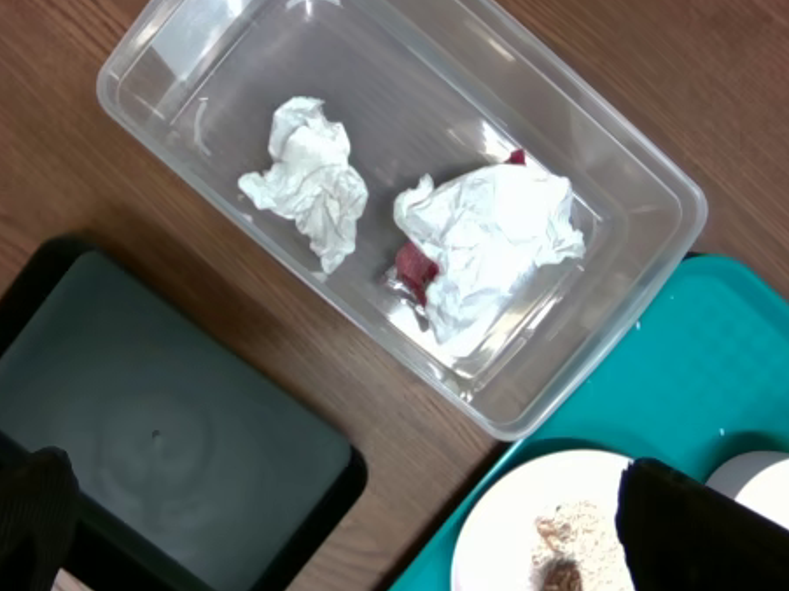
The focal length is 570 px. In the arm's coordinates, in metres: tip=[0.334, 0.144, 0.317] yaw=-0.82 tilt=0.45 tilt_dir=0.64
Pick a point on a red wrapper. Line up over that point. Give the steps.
Red wrapper: pixel (415, 271)
Where the gripper would land: (323, 321)
Error right in the picture ≈ 0.060 m
Error up in the picture ≈ 0.037 m
Picture right, in the arm's axes = (cos(yaw), sin(yaw)) = (cos(-0.82), sin(-0.82)) = (0.682, -0.731)
Picture up, in the arm's axes = (-sin(yaw), cos(yaw)) = (0.731, 0.682)
Move = error right × picture right + error up × picture up = 0.060 × (0.682, -0.731) + 0.037 × (0.731, 0.682) = (0.068, -0.019) m
New position = tip + move = (0.334, 0.144) + (0.068, -0.019) = (0.402, 0.125) m
Distance to move = √(0.068² + (-0.019)²) = 0.071 m
Lined up already (within 0.02 m)? 0.071 ≥ 0.02, so no
